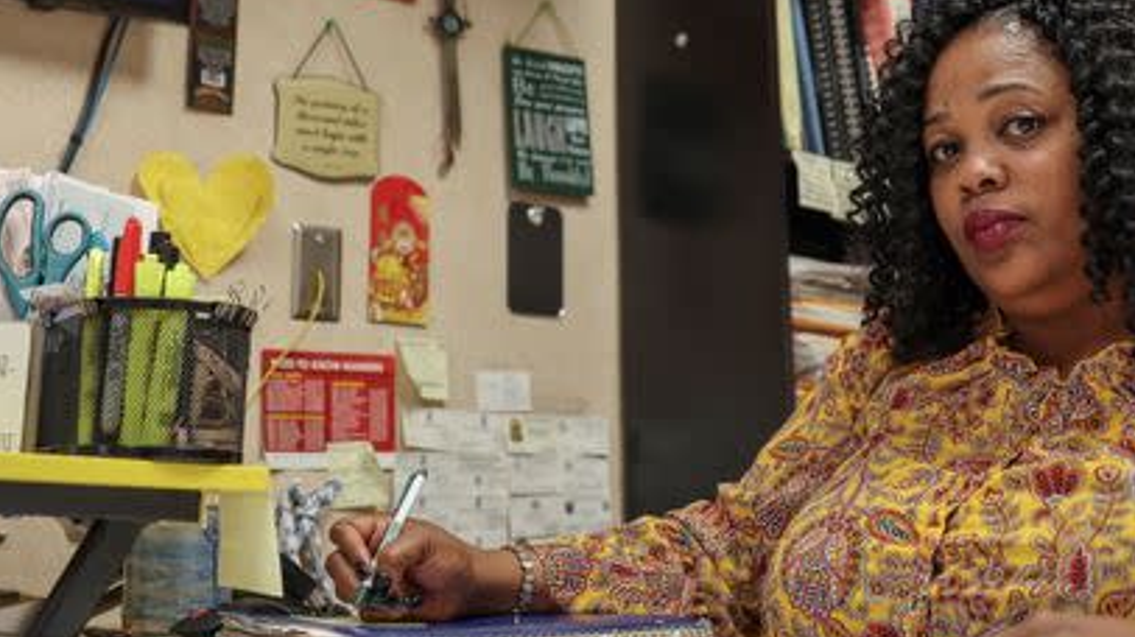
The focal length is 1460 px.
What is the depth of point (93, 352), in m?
1.03
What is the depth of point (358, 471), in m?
1.79
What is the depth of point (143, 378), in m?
1.04
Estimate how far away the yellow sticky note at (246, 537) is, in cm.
117.0
